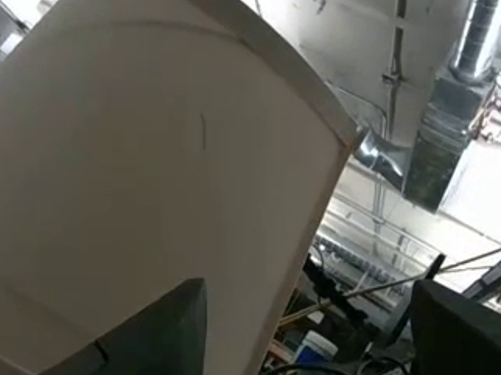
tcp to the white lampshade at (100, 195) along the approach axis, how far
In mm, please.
112 mm

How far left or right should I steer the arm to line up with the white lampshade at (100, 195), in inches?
3.3 in to the left

